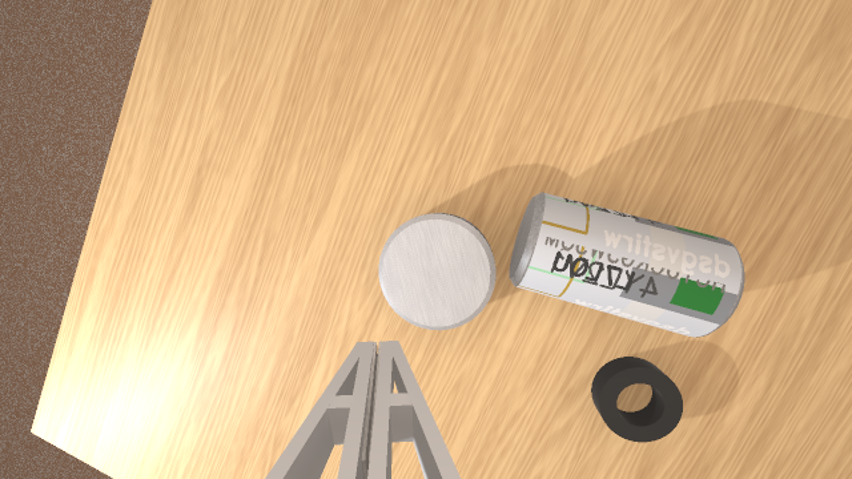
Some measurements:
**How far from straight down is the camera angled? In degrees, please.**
10

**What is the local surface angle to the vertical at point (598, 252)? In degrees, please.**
81

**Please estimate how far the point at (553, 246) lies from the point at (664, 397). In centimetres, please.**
14.9

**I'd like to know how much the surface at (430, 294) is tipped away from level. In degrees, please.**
0

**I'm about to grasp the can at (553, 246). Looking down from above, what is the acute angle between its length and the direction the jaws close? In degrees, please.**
16

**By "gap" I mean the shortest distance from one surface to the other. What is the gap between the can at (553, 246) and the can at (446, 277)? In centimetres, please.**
0.9

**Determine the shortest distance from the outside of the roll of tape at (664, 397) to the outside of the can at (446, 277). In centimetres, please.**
10.3

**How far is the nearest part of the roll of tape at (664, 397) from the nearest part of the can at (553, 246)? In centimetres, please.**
3.4

